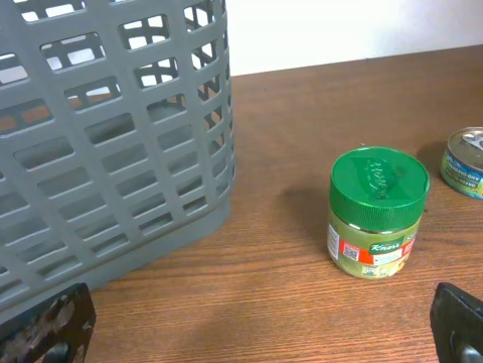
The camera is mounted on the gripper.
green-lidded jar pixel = [378, 211]
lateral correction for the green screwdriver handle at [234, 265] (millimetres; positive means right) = Green screwdriver handle not found.
